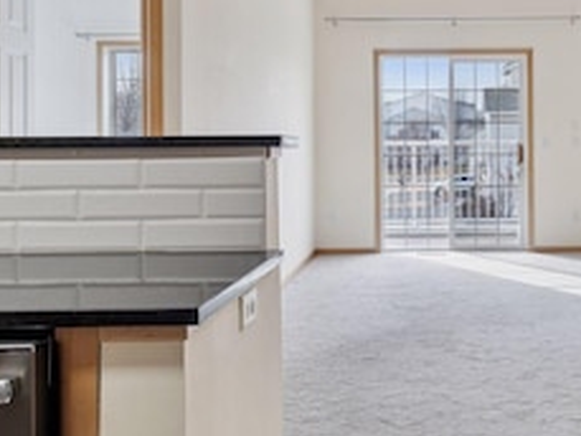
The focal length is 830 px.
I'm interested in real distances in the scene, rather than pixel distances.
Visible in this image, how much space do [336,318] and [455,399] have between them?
6.12ft

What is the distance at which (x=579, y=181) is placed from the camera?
8136mm

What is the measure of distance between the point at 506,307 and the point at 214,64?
2.47 metres

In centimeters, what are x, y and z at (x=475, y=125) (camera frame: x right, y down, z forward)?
(193, -96, 835)

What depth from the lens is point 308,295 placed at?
20.5ft

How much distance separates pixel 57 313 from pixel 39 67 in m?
6.62

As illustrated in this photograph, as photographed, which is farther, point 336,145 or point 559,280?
point 336,145

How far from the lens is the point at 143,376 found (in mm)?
1335

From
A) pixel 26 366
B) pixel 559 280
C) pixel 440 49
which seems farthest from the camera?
pixel 440 49

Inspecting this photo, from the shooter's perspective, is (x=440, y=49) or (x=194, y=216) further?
(x=440, y=49)

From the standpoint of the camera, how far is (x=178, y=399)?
4.38ft

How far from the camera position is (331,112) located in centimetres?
841

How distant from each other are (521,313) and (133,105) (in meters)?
4.18

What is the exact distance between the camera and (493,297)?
19.2 ft

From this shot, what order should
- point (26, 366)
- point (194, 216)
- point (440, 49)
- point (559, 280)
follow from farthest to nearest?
point (440, 49) > point (559, 280) > point (194, 216) > point (26, 366)

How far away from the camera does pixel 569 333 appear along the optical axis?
4.68m

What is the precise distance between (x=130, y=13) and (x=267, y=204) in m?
5.90

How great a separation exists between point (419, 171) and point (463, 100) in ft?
2.84

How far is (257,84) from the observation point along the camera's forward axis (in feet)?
19.7

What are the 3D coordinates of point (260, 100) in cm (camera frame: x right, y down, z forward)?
(-19, -86, 609)

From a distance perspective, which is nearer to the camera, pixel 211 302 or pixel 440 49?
pixel 211 302

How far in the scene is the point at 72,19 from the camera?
748cm

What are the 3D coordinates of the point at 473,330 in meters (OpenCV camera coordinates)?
(1.10, 0.67, 4.88)
